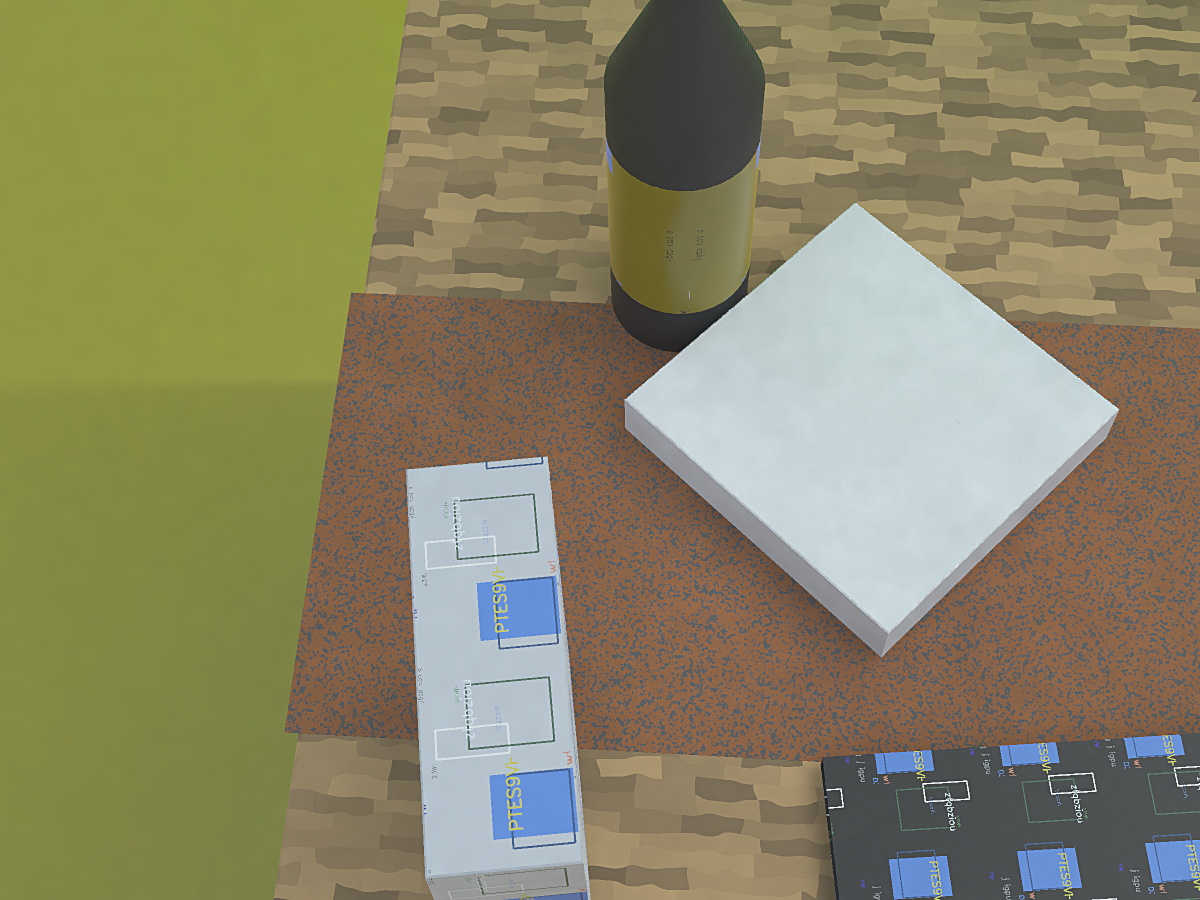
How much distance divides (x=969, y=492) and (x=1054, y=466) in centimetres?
4.7

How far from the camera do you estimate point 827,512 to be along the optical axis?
927mm

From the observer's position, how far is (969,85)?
3.583ft

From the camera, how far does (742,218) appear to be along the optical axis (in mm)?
923

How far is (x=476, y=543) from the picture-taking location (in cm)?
71.3

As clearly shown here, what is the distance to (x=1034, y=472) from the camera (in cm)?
93.4

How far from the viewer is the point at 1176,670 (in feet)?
3.010

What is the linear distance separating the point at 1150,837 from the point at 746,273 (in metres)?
0.352

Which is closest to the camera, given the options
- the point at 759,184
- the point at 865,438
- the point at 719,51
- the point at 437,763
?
the point at 437,763

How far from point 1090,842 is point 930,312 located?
0.288 metres

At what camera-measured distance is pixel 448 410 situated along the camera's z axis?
997 millimetres

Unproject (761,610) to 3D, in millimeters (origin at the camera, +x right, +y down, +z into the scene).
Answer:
(82, 82, 938)

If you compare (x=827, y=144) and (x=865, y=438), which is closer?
(x=865, y=438)

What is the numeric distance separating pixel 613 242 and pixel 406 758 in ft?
0.935

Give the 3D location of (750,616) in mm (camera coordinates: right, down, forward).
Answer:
(77, 85, 937)

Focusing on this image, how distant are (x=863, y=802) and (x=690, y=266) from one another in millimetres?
280

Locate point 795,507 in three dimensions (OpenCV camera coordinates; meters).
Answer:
(0.099, 0.029, 0.929)

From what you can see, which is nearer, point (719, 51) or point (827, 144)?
point (719, 51)

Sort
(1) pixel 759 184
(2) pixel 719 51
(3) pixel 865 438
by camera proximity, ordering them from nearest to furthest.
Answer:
(2) pixel 719 51 < (3) pixel 865 438 < (1) pixel 759 184

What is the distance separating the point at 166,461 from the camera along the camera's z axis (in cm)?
179.6

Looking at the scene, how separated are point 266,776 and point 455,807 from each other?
1024mm

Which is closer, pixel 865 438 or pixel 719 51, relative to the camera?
pixel 719 51

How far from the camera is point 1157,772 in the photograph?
2.889 feet
